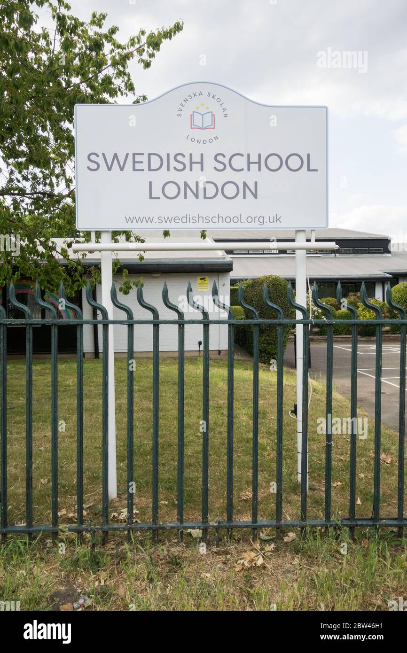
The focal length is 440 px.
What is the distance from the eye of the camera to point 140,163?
3.47m

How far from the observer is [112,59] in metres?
7.20

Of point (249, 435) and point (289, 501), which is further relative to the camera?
point (249, 435)

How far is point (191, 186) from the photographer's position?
3477 mm

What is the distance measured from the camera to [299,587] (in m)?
2.45

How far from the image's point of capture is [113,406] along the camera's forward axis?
3.51m

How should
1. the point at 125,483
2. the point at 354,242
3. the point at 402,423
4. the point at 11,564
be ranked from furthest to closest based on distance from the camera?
the point at 354,242 → the point at 125,483 → the point at 402,423 → the point at 11,564

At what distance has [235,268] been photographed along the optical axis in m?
22.6

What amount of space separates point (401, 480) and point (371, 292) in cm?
2215

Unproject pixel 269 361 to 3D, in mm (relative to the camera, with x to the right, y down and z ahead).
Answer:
(1775, 935, 11797)

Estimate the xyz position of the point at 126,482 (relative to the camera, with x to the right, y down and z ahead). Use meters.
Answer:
(-0.76, 1.54, 4.30)

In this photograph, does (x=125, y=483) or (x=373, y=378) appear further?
(x=373, y=378)

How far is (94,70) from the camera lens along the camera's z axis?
7.06 meters

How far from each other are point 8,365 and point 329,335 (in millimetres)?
11455

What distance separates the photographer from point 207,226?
346cm

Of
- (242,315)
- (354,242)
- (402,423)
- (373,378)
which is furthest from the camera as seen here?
(354,242)

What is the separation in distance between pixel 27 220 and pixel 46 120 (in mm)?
1965

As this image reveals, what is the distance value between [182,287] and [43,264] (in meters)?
6.79

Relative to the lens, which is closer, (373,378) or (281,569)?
(281,569)

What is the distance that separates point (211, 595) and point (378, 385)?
1.65 meters

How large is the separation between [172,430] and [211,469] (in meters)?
1.61

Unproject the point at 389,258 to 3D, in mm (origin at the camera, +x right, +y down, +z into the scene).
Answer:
(12394, -4548, 28984)

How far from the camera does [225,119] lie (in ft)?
11.5
